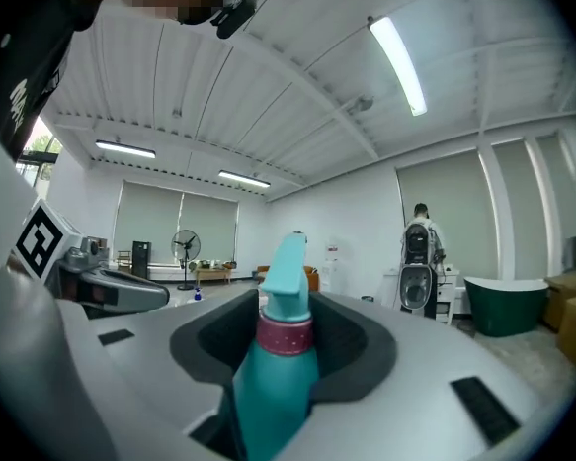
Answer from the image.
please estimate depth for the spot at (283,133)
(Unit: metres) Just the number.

2.04

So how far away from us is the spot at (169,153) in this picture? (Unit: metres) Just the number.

2.31

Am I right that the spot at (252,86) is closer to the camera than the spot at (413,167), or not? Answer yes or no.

yes

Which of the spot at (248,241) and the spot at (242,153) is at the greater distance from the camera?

spot at (248,241)

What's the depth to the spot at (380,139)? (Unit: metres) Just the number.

2.00

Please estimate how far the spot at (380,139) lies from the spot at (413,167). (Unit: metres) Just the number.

0.76

